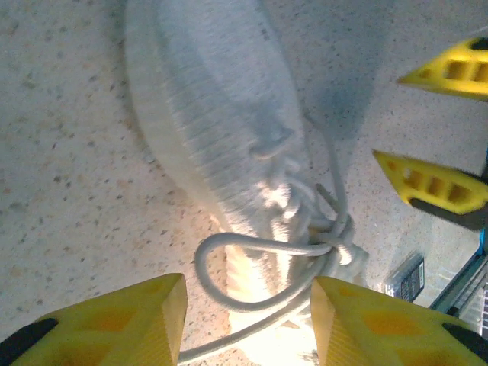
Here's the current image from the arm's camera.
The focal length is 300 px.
From which side of the photo should a sideways-moving cover start so that the small white knit sneaker at 221,130 stays visible longer than the small knot at 339,245, left or right?
Right

Printing this photo line by line beginning at the top, would the small white knit sneaker at 221,130 start printing later than the small knot at 339,245?
No

